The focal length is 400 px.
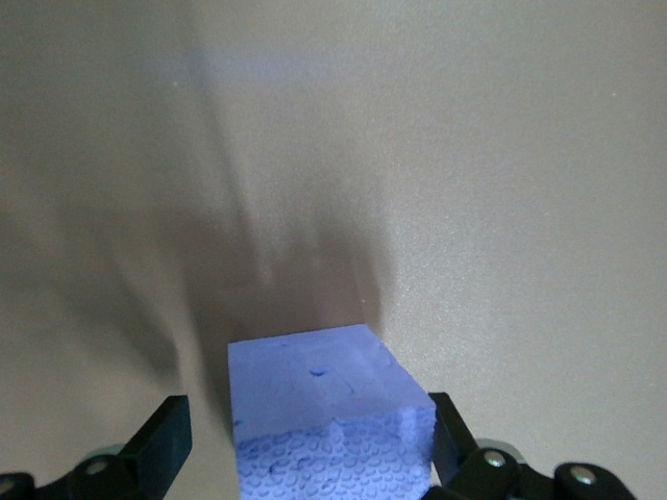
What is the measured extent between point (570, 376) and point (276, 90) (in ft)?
0.62

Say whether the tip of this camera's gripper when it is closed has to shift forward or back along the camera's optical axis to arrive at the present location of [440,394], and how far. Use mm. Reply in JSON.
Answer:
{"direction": "back", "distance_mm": 20}

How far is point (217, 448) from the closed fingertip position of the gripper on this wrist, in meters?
0.06

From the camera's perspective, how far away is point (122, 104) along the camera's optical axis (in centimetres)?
14.8

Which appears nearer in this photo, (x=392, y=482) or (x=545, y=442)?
(x=392, y=482)

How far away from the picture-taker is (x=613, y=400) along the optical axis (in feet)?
0.66

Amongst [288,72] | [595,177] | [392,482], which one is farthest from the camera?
[595,177]

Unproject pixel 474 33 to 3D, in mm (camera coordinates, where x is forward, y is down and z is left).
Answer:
(154, -84, -53)

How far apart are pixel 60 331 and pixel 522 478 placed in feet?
0.57

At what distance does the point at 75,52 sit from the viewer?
14.2 cm

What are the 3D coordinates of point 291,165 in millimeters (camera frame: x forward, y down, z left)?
(159, -34, 18)

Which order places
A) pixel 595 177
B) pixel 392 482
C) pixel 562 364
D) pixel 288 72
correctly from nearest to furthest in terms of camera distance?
pixel 392 482
pixel 288 72
pixel 595 177
pixel 562 364

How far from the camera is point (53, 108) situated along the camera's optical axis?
14.6 centimetres

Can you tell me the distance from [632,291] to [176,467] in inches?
8.15

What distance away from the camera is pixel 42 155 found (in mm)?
149

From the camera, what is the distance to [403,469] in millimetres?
122

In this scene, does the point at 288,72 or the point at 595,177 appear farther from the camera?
the point at 595,177

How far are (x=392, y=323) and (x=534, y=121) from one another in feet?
0.34

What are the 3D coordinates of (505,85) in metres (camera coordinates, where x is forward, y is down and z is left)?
(0.159, -0.066, -0.068)

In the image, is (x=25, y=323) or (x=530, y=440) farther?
(x=530, y=440)

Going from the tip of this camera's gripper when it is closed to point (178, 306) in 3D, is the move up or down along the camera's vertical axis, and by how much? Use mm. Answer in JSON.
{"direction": "up", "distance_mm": 37}

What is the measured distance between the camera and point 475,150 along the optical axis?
0.539 feet

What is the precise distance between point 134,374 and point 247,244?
0.249 ft

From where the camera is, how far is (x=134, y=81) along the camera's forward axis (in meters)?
0.15

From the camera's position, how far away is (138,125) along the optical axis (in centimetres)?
15.0

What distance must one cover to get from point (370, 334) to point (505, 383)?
77mm

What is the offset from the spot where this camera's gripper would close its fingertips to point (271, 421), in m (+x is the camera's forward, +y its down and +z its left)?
(-0.048, -0.011, 0.008)
